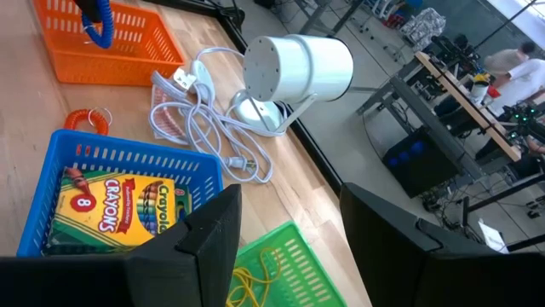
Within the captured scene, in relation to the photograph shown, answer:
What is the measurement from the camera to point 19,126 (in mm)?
269

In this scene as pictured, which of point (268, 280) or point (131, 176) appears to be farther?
point (268, 280)

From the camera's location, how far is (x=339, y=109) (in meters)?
2.89

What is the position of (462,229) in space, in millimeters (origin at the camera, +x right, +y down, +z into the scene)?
(1872, 759, 2704)

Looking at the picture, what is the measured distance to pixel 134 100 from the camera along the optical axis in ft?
1.20

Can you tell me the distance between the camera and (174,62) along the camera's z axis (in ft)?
1.21

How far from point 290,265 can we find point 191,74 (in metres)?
0.27

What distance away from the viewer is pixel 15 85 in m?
0.29

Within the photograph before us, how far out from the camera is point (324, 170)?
511 millimetres

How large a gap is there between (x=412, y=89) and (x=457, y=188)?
104.1 centimetres

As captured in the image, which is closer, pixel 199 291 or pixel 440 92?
pixel 199 291

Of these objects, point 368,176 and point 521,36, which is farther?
point 521,36

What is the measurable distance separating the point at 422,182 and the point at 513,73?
43.83 inches

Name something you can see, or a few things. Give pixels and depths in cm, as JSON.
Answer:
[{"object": "crayon box", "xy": [111, 209], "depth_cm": 24.0}]

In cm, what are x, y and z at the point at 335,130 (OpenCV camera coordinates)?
(59.3, -20.7, 258.9)

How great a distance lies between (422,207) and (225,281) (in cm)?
298.5

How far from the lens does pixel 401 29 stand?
5.00m

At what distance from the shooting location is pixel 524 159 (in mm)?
2661
